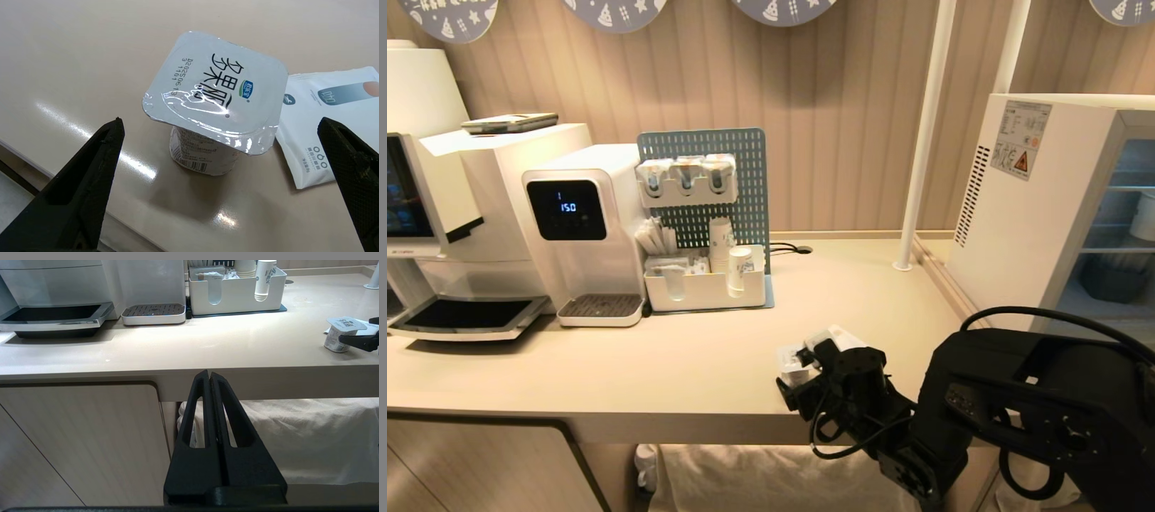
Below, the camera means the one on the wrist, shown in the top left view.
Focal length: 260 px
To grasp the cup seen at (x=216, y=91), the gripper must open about 6.2 centimeters.
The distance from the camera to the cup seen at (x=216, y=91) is 12.0 centimeters.
